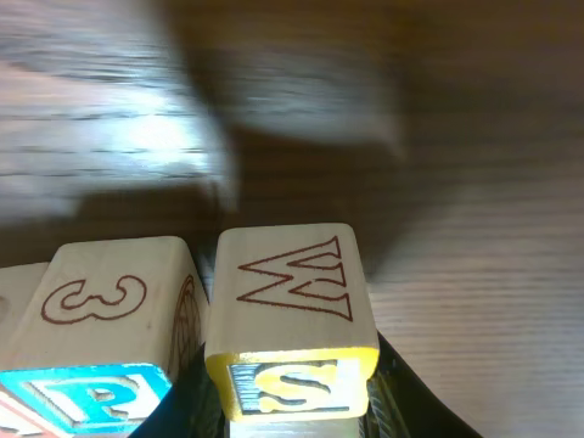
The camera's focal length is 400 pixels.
Question: What's the camera depth reading for point 12,33? Reply in plain English.
Answer: 58 millimeters.

Question: For this image, is point 95,65 less than 30 millimeters away from the camera? True or false?
Answer: False.

Question: How far back from the lens is point 178,388? Reply in plain English.
Answer: It's about 67 millimeters away.

Question: Give the depth of point 459,78 relative to the camera. Reply in plain English.
Answer: Around 67 millimeters.

Question: What is the true 3D distance from point 436,285 to point 285,393? Reply in plain English.
Answer: About 52 millimeters apart.

